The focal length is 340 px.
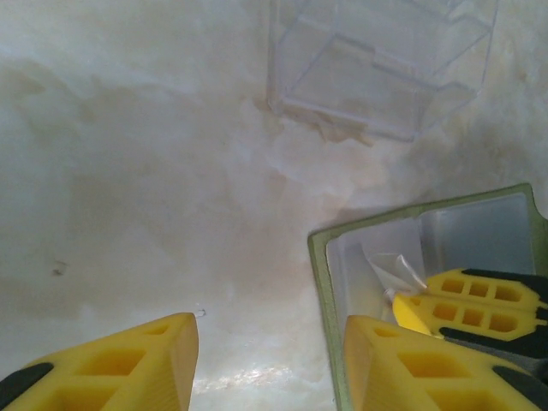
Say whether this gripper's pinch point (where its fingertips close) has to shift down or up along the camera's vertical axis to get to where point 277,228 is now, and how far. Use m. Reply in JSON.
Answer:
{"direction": "up", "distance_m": 0.024}

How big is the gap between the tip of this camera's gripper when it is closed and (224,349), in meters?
0.068

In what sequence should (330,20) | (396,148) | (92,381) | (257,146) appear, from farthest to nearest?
(396,148) > (330,20) > (257,146) > (92,381)

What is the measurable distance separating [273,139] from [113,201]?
0.079m

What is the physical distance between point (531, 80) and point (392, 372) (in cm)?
35.4

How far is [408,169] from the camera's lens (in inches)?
8.52

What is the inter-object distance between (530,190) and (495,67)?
0.111 meters

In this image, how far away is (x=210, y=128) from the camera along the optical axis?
0.152 metres

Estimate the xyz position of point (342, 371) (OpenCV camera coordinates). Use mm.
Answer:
(41, 90, 184)

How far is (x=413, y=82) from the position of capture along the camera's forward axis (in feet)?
0.725

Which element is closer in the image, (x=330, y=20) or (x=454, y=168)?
(x=330, y=20)

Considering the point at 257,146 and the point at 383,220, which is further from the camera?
the point at 383,220

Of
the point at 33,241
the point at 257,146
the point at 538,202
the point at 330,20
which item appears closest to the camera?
the point at 33,241

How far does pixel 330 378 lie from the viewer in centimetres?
18.0

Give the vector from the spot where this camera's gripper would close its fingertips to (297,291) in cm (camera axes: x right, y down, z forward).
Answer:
(1.4, 0.8, 7.8)

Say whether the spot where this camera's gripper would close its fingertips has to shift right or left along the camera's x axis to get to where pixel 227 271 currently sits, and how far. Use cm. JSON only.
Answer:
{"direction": "left", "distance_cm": 1.9}

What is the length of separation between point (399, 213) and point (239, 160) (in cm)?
11.2

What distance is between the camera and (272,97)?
0.168 m

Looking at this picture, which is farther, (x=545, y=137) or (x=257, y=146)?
(x=545, y=137)

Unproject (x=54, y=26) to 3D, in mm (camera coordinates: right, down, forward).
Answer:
(-79, -67, 123)

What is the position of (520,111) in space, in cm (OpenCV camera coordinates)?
(21.9, -8.4, 29.0)

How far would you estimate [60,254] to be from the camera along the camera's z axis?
0.401 ft

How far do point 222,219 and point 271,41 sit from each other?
0.305 feet

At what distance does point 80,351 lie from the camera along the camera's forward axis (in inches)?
2.69

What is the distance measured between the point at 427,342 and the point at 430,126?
7.59 inches

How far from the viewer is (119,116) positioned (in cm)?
13.3

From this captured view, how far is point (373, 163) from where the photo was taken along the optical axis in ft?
0.660
